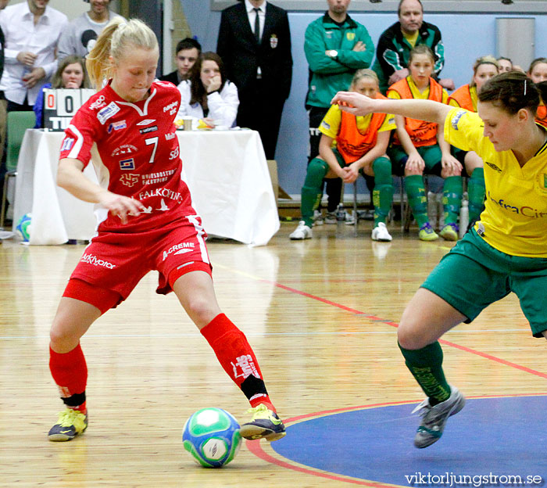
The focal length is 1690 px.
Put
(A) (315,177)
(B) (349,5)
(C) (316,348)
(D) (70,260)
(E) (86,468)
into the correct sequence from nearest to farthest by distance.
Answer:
1. (E) (86,468)
2. (C) (316,348)
3. (D) (70,260)
4. (A) (315,177)
5. (B) (349,5)

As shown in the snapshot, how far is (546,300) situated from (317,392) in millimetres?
1675

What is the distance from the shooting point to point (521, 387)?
6715 mm

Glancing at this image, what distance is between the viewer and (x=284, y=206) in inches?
816

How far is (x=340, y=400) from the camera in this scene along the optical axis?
6.39 m

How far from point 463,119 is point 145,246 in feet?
3.77

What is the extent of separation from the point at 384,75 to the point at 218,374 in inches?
463

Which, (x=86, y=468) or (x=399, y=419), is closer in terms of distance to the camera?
(x=86, y=468)

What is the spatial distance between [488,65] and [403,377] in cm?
942

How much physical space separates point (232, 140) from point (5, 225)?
160 inches

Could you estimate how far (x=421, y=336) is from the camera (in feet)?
17.3

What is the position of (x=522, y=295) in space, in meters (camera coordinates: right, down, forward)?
(0.78, 0.16, 5.30)

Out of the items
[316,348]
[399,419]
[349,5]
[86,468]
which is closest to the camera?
[86,468]

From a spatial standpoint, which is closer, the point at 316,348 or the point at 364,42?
the point at 316,348

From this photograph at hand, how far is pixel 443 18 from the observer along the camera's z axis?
20.9m

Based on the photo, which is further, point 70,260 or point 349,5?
point 349,5

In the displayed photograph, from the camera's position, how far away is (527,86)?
5.11 meters

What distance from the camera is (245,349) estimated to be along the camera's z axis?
211 inches

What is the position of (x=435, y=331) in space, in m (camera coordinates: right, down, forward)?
(0.51, 0.27, 5.30)

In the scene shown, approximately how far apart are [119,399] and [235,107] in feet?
34.8

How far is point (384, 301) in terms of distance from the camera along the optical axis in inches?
416

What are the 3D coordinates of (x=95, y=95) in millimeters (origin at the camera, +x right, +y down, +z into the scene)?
(-610, -511, 5804)

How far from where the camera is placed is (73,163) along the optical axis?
5.38 m
